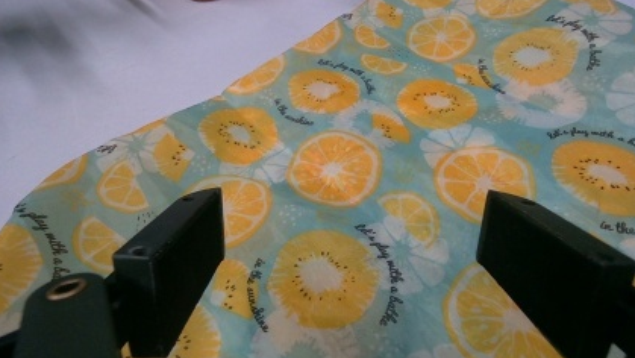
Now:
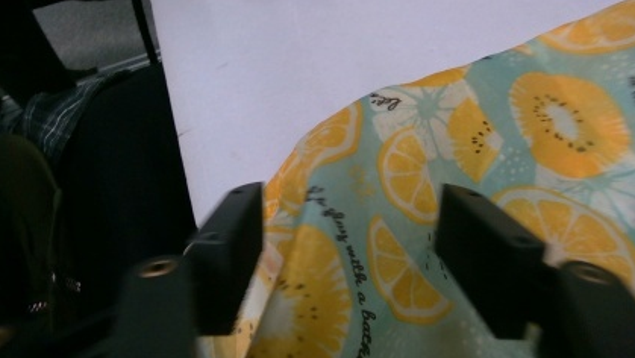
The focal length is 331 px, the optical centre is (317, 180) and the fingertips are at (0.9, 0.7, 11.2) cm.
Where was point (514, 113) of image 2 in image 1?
[201, 135]
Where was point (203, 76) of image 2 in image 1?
out of view
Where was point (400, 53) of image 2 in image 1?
[150, 118]
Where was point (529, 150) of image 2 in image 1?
[213, 155]
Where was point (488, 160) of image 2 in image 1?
[184, 166]
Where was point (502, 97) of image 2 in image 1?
[193, 129]
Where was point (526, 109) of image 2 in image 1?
[211, 132]
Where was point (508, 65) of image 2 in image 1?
[200, 110]
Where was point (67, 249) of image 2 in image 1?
out of view
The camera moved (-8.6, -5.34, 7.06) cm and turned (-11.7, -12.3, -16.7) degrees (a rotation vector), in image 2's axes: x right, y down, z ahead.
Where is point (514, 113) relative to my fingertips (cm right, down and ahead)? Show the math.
Match in image 1: (201, 135)
Lens distortion: small
With the camera's turn undone = (201, 135) rotated by (11.7, 12.3, 16.7) degrees = (299, 45)
Shift in x = 299 - 514 = -215 px
Pixels from centre = 299 - 317 = -18 px
Depth = (focal length * move right - pixels from centre * move ahead) / shift = (331 * (-8.6) - (-18) * 7.06) / (-215) = (-2846.6 - (-127.08)) / (-215) = -2719.52 / (-215) = 12.6 cm
Right of the camera = (x - centre x) * depth / focal length = (514 - 317) * 12.6 / 331 = 7.5 cm
Down from the camera = (y - centre y) * depth / focal length = (113 - 180) * 12.6 / 331 = -2.6 cm
From the fingertips = (right, down, depth) - fingertips = (7.5, -2.6, 12.6) - (0.9, 0.7, 11.2) = (6.6, -3.3, 1.4) cm
Would closing now pinch that exact spot? no
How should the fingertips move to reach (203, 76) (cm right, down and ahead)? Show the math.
Match in image 1: out of view, so can't triangulate
Estimated depth ≈ 17.6 cm
Right of the camera = (x - centre x) * depth / focal length = (203 - 317) * 17.6 / 331 = -6.1 cm
Down from the camera = (y - centre y) * depth / focal length = (76 - 180) * 17.6 / 331 = -5.5 cm
From the fingertips = (right, down, depth) - fingertips = (-6.1, -5.5, 17.6) - (0.9, 0.7, 11.2) = (-7.0, -6.2, 6.4) cm
Would closing now pinch that exact spot? no
